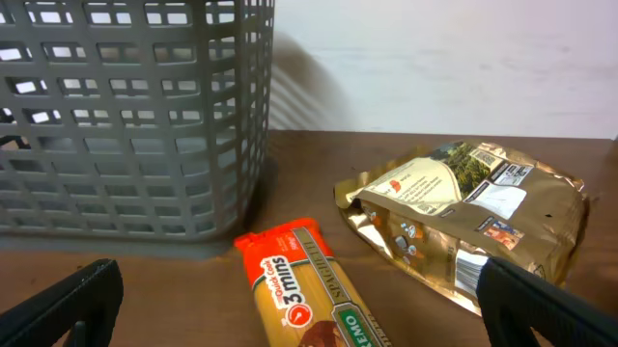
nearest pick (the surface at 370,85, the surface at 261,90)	The surface at 261,90
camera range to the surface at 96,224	30.4 cm
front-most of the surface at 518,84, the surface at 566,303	The surface at 566,303
